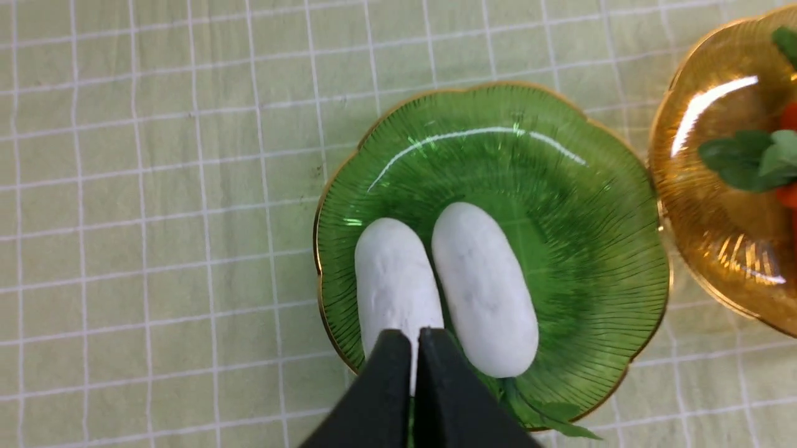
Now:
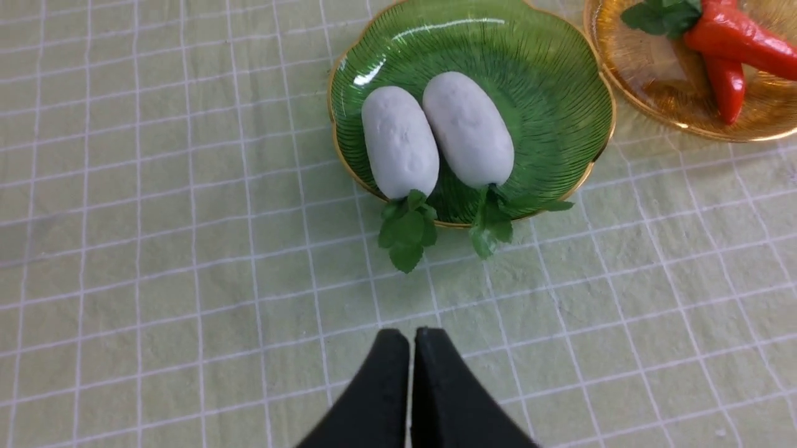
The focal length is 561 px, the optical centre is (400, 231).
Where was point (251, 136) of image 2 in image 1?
[220, 256]
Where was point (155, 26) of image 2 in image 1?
[100, 83]
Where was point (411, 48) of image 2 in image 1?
[424, 158]
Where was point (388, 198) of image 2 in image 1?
hidden
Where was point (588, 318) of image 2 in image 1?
out of view
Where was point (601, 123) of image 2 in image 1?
[651, 300]
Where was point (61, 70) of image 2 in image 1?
out of view
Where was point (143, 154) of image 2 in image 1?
[89, 270]
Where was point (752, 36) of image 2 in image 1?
out of view
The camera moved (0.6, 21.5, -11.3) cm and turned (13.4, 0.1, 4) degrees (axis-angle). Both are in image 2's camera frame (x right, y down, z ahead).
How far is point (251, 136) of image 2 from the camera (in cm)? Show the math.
In image 1: (220, 256)
Lens distortion: small
Corrected for the turn = (220, 256) rotated by (-13.4, -0.1, -4) degrees = (218, 405)
Parallax in y = 405 - 136 = 269 px
Pixels from centre = 405 - 231 = 174 px
Depth = (focal length * move down - pixels from centre * move ahead) / parallax = (561 * 21.5 - 174 * (-11.3)) / 269 = (12061.5 - (-1966.2)) / 269 = 14027.7 / 269 = 52.1 cm
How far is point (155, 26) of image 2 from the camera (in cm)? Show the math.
In image 1: (100, 83)
Lens distortion: small
Corrected for the turn = (100, 83) rotated by (-13.4, -0.1, -4) degrees = (103, 238)
Parallax in y = 238 - 26 = 212 px
Pixels from centre = 238 - 231 = 7 px
Depth = (focal length * move down - pixels from centre * move ahead) / parallax = (561 * 21.5 - 7 * (-11.3)) / 212 = (12061.5 - (-79.1)) / 212 = 12140.6 / 212 = 57.3 cm
